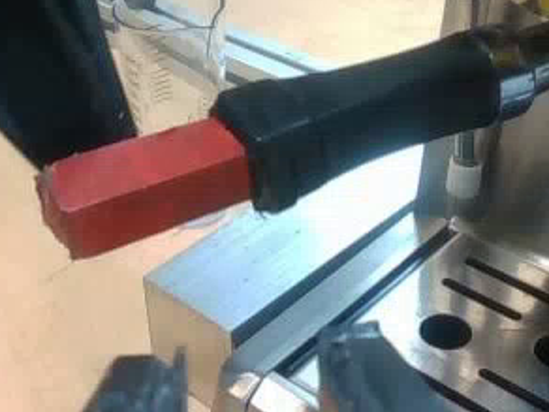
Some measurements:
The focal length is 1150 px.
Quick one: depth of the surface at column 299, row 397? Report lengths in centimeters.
approximately 40.0 centimeters
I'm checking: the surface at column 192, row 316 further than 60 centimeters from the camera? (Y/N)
N
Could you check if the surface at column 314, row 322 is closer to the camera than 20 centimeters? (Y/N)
N
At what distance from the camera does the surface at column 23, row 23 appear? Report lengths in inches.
approximately 10.8 inches
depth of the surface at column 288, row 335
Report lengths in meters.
approximately 0.428 meters
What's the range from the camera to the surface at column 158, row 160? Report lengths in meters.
approximately 0.264 meters
